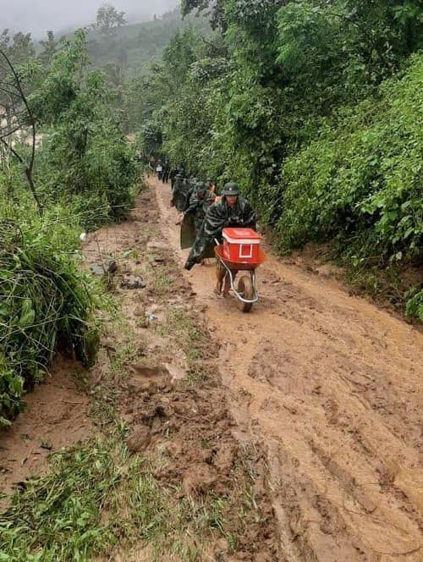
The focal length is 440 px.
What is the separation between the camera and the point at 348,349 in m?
4.98

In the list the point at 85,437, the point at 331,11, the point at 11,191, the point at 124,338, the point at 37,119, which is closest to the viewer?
the point at 85,437

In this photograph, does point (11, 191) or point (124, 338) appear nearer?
point (124, 338)

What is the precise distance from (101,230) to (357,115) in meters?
7.99

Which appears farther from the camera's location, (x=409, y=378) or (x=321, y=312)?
(x=321, y=312)

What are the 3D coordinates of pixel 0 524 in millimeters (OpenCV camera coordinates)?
(-1187, 1368, 2502)

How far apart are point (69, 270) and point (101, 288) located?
47 cm

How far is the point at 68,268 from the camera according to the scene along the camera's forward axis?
12.9 ft

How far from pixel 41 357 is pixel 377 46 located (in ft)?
29.3

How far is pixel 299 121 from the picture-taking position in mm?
9719

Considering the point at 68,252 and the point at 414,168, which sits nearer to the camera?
the point at 68,252

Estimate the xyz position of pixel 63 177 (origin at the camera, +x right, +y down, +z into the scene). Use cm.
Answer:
(-468, -328, 1409)

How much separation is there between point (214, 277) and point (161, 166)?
26.8 meters

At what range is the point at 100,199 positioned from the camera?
13.8 metres

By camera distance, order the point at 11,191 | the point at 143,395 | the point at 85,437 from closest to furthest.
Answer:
the point at 85,437, the point at 143,395, the point at 11,191

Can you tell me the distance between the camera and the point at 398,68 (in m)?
8.81

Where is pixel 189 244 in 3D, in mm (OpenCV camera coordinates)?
(-484, -825, 9977)

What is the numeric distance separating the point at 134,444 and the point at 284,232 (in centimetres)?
647

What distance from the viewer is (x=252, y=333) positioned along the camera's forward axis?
5.54m

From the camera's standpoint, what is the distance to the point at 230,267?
6.09m

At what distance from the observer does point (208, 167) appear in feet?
50.7

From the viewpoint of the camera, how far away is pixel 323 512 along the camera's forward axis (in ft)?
9.11

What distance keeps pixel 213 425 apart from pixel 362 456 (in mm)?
1169
